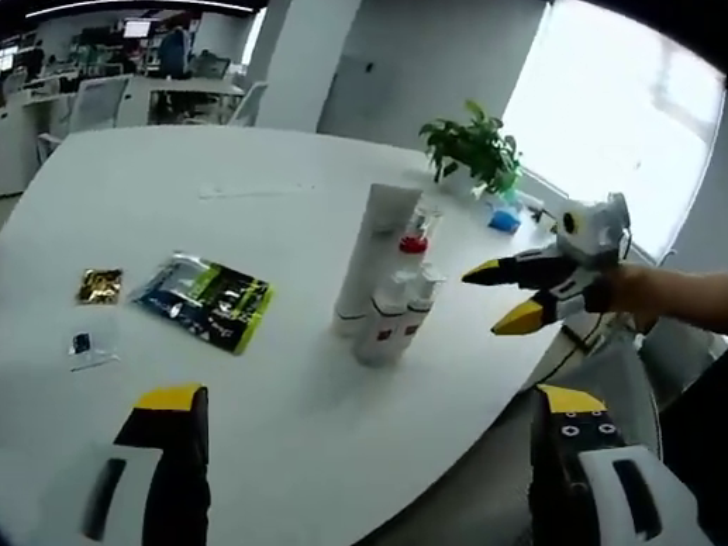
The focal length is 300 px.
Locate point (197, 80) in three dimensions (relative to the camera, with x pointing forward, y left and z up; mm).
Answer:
(2187, 1699, 1897)

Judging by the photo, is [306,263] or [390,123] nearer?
[306,263]

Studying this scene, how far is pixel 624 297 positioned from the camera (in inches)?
9.04

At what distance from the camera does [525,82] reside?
6.121 ft

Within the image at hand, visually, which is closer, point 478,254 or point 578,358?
point 478,254

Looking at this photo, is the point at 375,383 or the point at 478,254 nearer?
the point at 375,383

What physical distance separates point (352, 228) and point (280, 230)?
0.147 metres

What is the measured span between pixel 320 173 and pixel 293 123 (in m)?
2.549

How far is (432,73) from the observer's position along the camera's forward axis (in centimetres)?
243.4

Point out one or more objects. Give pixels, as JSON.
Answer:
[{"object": "bright window", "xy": [621, 117]}]

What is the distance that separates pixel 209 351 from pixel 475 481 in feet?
0.989

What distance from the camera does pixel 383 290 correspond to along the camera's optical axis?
0.905 ft

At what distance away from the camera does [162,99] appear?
233.6 cm

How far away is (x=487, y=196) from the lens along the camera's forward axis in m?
1.029

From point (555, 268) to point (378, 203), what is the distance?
0.685 feet

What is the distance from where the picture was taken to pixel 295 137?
41.06 inches

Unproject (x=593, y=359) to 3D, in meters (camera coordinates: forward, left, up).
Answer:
(0.279, -0.284, -0.113)

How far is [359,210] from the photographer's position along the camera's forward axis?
0.657 metres
